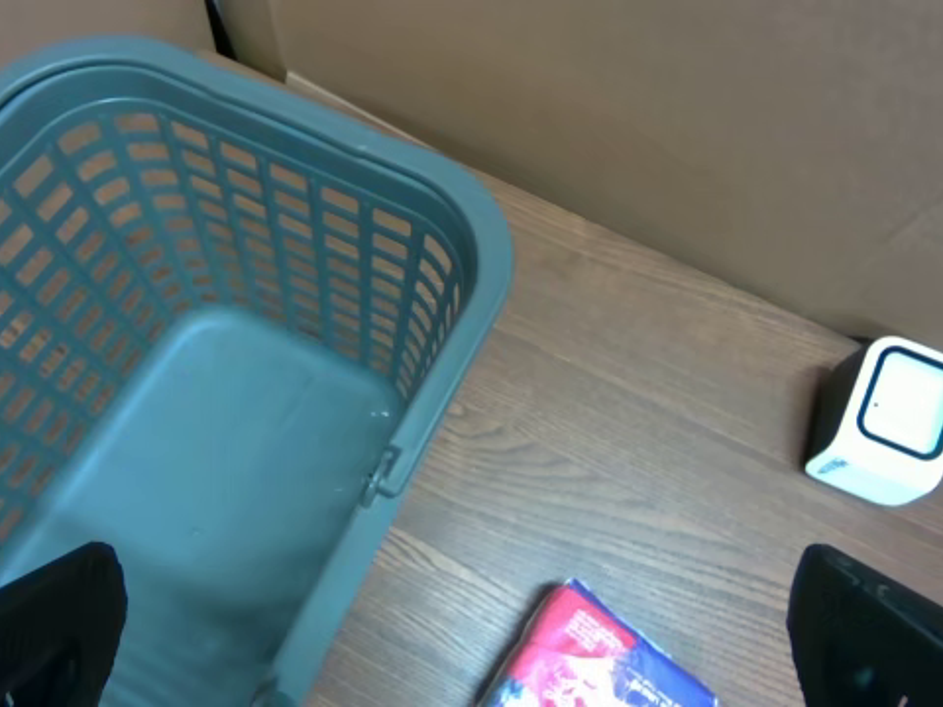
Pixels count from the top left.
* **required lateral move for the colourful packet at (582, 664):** Right.
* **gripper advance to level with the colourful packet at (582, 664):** 23.3 centimeters.
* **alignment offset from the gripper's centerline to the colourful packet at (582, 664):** 9.5 centimeters to the right / 31.8 centimeters down.
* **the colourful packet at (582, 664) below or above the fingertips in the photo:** Below.
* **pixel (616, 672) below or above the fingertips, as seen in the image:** Below.
